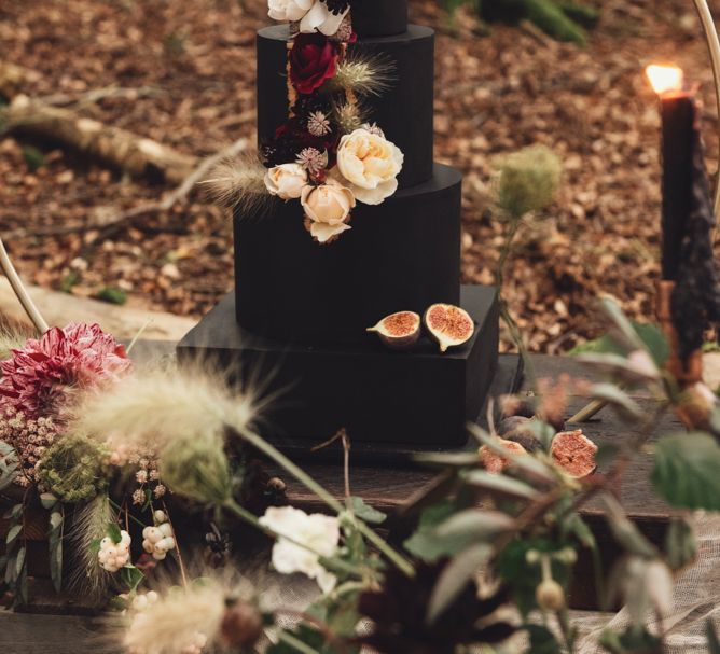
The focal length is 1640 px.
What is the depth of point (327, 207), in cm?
143.2
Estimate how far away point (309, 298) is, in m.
1.517
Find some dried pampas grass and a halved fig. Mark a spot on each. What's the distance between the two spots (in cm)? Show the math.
Dried pampas grass: pixel (164, 408), depth ≈ 99.9 cm
Halved fig: pixel (399, 330), depth ≈ 149.2 cm
Gap across the image ≈ 16.2 cm
Depth gap = 149.2 - 99.9 = 49.3 cm
Straight-line distance = sqrt(gap across the image^2 + depth gap^2) = sqrt(16.2^2 + 49.3^2) = 51.9 cm
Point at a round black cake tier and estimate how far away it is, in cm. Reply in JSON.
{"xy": [348, 265], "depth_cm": 150.1}
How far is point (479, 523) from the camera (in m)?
0.916
